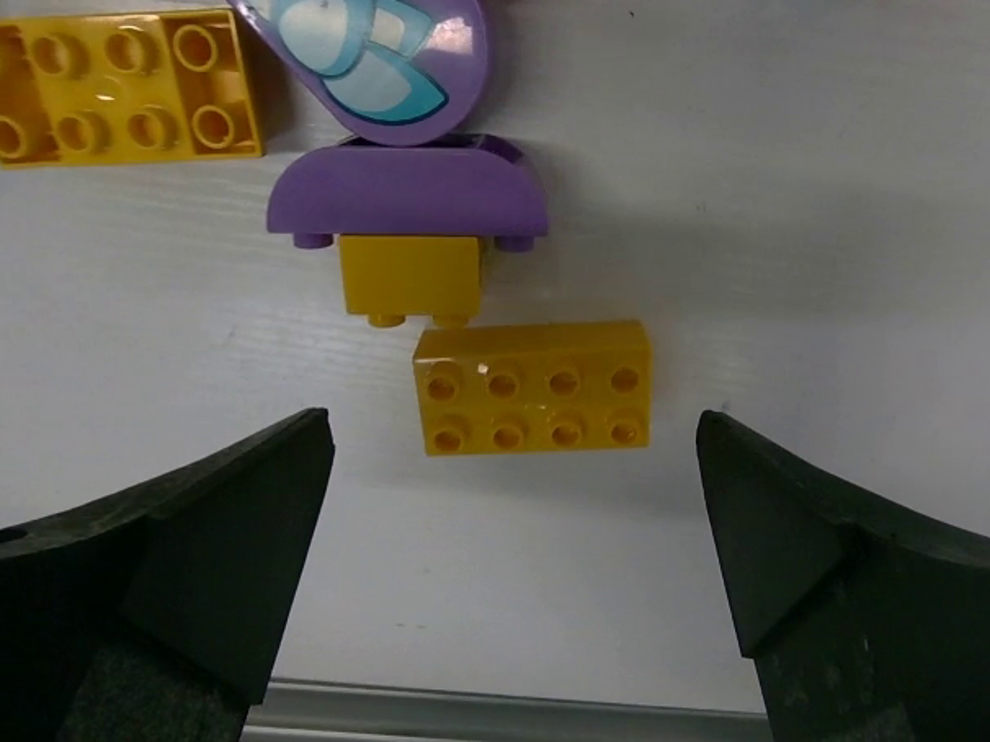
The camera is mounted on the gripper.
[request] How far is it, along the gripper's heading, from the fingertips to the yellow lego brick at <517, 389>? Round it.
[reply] 2 centimeters
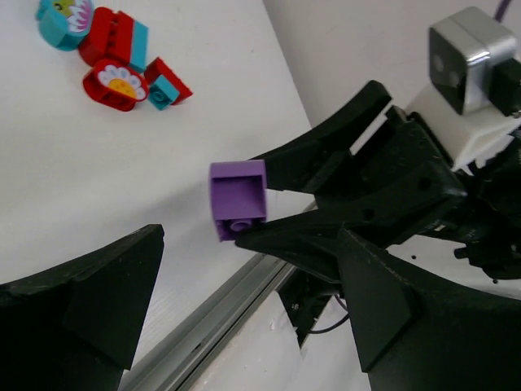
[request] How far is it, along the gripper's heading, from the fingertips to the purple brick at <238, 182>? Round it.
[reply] 4 centimeters
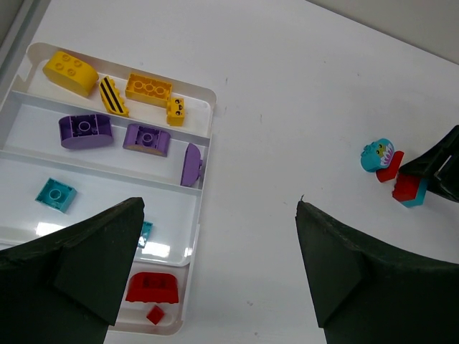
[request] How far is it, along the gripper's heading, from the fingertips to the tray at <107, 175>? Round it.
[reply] 15 centimeters
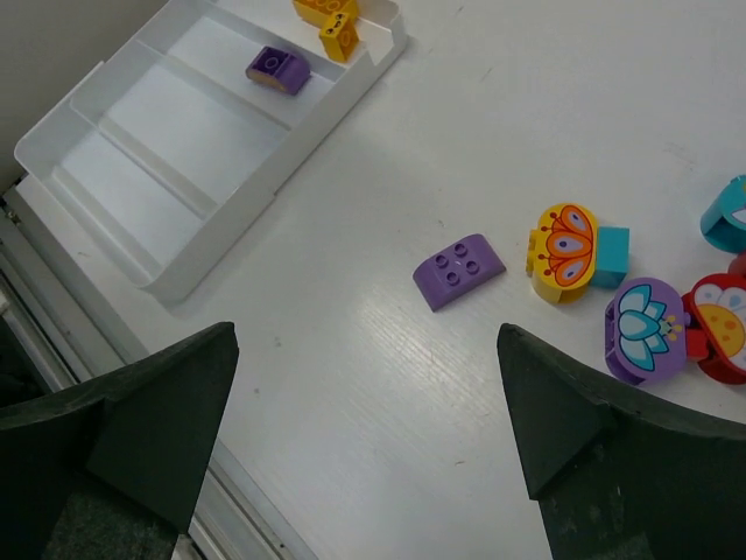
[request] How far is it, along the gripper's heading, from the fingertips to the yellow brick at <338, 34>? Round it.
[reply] 37 centimeters
